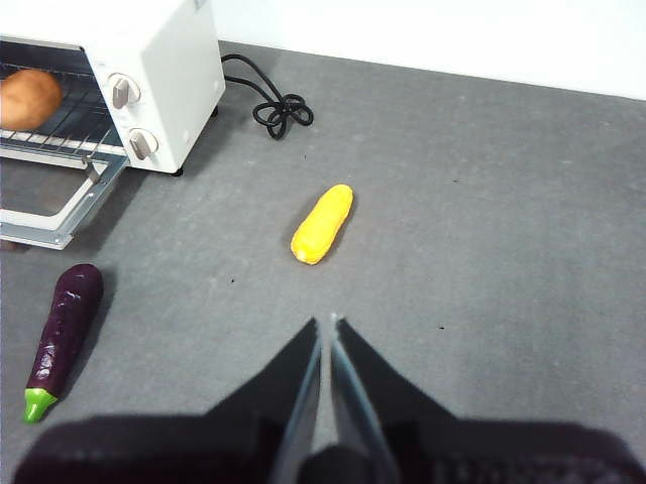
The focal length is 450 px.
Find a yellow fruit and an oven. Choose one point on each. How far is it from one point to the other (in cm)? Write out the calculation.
Yellow fruit: pixel (322, 223), depth ≈ 54.8 cm
Oven: pixel (151, 61), depth ≈ 49.1 cm
Difference in the image plane ≈ 25.1 cm
Depth difference = 54.8 − 49.1 = 5.7 cm
Total distance = √(difference in the image plane² + depth difference²) = √(25.1² + 5.7²) = 25.7 cm
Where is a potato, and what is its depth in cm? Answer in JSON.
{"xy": [28, 98], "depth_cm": 53.7}
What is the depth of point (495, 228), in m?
0.603
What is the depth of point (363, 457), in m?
0.086
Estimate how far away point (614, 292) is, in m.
0.546
